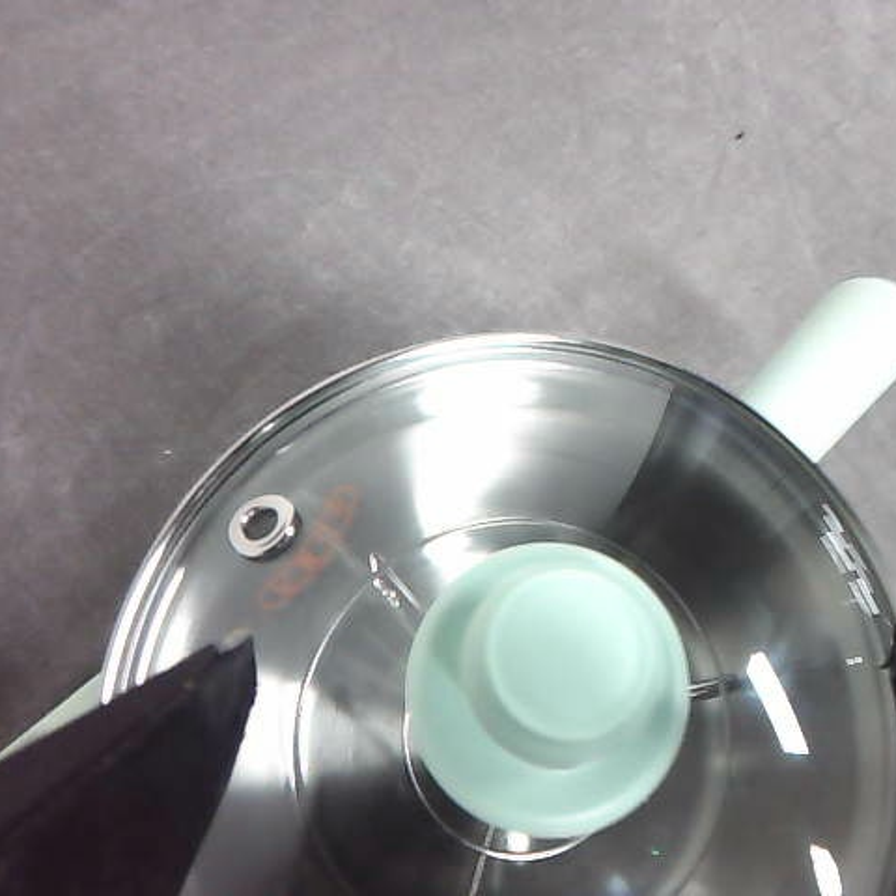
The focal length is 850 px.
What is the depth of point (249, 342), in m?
0.343
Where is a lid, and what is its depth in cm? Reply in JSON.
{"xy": [508, 637], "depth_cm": 12.6}
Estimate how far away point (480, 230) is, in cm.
38.1
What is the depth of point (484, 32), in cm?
42.9
